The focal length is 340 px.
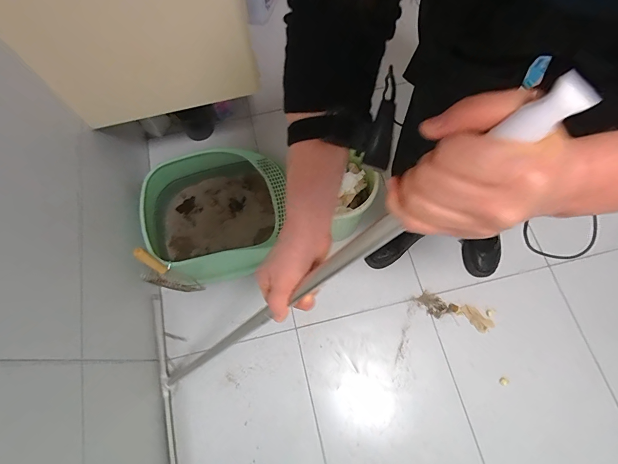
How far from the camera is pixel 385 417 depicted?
0.946m

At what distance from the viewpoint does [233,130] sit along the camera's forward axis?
1.304m

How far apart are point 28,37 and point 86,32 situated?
0.331ft

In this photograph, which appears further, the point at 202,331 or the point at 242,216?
the point at 242,216

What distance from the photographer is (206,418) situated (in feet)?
3.040

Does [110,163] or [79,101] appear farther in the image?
[110,163]

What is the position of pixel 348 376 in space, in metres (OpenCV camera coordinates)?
(0.111, 0.409, 0.970)

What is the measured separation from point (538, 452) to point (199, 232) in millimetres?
1164

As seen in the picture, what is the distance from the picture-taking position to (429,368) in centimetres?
98.4

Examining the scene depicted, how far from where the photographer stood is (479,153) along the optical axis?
186 millimetres

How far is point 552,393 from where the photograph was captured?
977 millimetres

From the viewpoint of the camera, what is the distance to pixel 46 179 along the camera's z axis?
27.21 inches

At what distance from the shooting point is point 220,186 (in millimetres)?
1150

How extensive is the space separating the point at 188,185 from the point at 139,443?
29.29 inches

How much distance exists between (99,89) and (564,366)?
142.1 cm

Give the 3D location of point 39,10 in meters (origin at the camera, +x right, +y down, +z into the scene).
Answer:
(-0.487, -0.400, 0.620)

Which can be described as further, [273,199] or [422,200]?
[273,199]

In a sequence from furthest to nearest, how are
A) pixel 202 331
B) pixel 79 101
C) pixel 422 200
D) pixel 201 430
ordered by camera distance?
pixel 202 331
pixel 201 430
pixel 79 101
pixel 422 200

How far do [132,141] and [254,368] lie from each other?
0.875 m

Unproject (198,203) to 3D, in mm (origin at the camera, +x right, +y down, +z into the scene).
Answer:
(-367, -95, 1139)

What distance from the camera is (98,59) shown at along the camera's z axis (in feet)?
2.431

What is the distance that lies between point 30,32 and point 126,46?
17.2 cm

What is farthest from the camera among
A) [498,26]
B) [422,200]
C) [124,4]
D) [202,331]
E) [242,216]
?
[242,216]
